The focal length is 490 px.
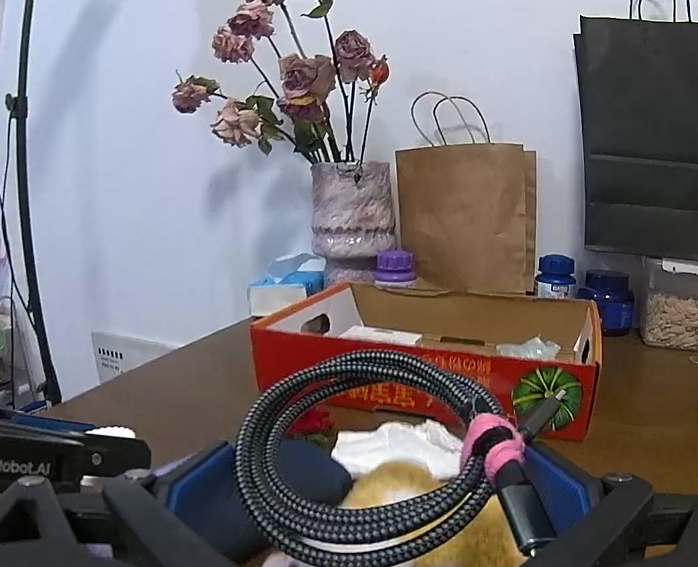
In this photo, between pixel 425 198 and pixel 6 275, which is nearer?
pixel 425 198

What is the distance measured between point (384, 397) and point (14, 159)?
1651 mm

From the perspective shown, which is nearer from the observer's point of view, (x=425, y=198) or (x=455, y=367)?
(x=455, y=367)

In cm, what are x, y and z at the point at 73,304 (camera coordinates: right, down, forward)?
(-83.8, 4.5, 133.0)

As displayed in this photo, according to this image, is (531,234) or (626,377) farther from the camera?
(531,234)

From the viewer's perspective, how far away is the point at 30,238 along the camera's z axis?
800mm

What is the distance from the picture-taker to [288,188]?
2.976 ft

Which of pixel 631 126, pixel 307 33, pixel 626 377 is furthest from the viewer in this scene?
pixel 307 33

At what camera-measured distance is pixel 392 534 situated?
4.37 inches

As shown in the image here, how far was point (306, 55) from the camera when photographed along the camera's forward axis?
2.716 feet

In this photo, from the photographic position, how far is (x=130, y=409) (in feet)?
1.50

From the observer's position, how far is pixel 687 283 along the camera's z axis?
52.7 cm

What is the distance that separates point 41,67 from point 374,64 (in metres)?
1.28

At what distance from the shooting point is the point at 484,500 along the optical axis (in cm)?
11.5

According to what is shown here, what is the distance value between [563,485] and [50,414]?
511 millimetres

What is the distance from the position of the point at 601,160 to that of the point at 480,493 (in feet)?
1.85

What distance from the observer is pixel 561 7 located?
0.62 meters

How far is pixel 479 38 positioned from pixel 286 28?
0.36 m

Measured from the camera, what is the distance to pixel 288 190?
0.91 metres

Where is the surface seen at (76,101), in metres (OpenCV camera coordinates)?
(-0.763, -0.526, 1.164)

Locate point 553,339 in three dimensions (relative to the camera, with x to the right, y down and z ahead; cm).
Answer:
(24.7, 6.5, 55.8)

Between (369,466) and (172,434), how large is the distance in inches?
7.41

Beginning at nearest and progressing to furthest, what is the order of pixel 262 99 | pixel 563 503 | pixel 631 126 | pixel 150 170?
pixel 563 503 < pixel 631 126 < pixel 262 99 < pixel 150 170
